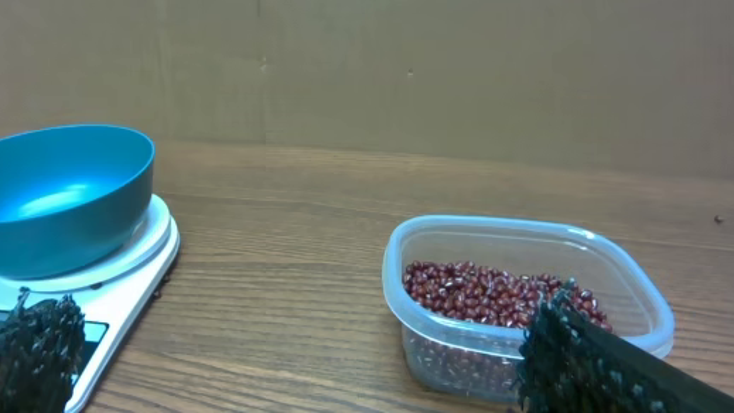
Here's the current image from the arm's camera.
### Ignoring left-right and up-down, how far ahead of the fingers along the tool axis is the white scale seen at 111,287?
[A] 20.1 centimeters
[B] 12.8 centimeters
[A] 20.1 centimeters

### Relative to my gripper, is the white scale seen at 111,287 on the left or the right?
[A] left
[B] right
[A] left

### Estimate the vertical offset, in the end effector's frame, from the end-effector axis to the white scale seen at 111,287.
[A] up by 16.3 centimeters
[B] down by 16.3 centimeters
[B] down by 16.3 centimeters

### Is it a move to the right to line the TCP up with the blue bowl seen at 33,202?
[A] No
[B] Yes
[A] No

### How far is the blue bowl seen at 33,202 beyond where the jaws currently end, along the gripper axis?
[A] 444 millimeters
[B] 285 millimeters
[B] 285 millimeters

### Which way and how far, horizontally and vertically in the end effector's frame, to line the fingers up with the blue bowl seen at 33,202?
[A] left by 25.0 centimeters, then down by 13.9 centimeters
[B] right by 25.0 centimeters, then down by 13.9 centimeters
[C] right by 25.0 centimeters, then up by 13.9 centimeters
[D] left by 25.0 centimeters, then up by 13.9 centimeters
[A] left by 25.0 centimeters, then down by 13.9 centimeters

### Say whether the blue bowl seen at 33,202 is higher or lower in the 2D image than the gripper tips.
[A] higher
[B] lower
[A] higher

